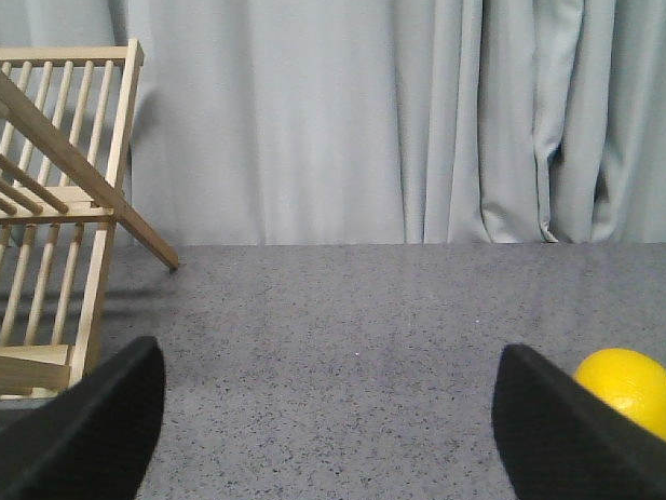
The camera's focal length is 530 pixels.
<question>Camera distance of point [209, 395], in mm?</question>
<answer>466 mm</answer>
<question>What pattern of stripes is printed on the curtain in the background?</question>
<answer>None; the curtain is plain.</answer>
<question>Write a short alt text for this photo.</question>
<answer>Slatted rack and round object on a speckled surface</answer>
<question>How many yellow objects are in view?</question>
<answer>Just one</answer>
